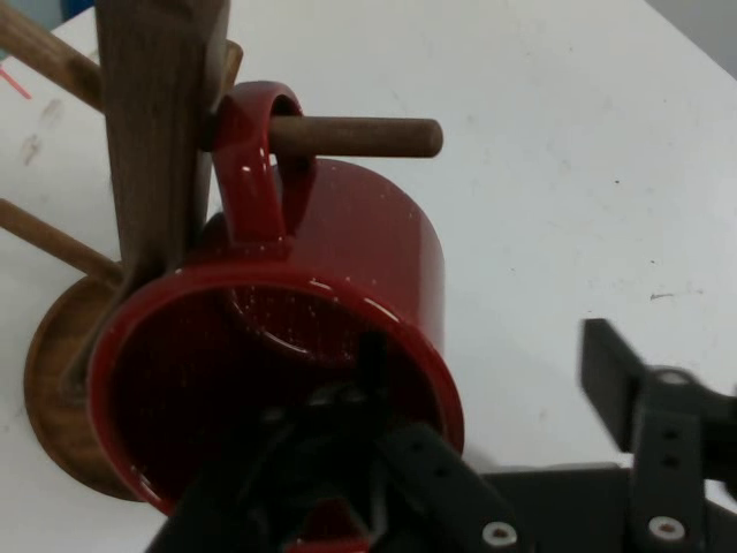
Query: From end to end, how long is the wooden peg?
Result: 4.3 centimetres
